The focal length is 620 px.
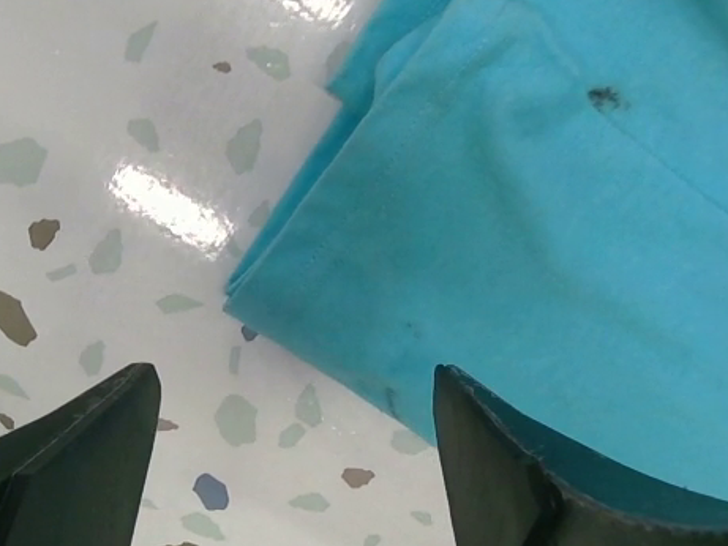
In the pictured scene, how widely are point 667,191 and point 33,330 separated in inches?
8.14

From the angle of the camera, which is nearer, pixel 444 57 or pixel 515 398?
pixel 444 57

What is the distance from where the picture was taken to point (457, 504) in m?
0.125

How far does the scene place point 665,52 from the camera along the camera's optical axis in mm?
177

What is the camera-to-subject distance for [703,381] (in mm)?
205

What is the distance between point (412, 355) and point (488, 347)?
25 mm

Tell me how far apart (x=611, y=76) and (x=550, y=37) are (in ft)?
0.069

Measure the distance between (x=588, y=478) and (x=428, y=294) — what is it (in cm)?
11.6

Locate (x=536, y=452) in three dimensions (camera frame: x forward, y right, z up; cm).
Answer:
(9.2, 2.5, -2.7)

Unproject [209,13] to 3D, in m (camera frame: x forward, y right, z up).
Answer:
(0.173, -0.044, 0.074)

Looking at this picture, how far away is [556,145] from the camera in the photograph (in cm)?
18.3

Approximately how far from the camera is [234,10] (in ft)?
0.569

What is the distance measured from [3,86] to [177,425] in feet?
0.402

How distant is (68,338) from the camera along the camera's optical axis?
202 mm

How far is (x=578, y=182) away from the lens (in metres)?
0.187

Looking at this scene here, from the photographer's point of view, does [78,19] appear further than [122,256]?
No

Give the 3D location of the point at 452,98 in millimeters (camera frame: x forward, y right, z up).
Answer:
(180, 25, 50)

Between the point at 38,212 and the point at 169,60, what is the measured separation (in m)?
0.065

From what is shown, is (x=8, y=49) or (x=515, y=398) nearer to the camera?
(x=8, y=49)

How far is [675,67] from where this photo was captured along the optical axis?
178 mm

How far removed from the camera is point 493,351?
20.2cm
